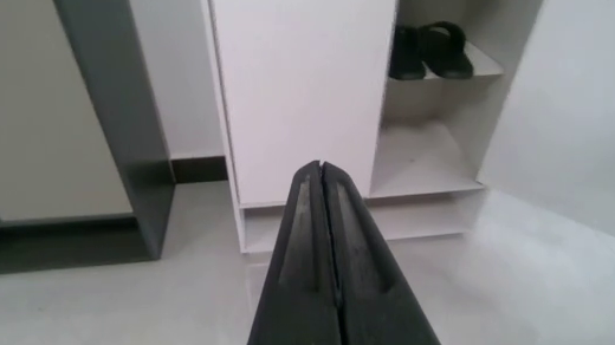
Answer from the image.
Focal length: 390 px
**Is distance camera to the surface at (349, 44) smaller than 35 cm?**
no

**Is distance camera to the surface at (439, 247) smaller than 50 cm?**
no

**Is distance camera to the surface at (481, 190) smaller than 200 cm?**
yes

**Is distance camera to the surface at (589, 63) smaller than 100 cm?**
yes

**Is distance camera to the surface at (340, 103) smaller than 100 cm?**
yes

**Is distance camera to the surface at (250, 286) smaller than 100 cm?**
yes

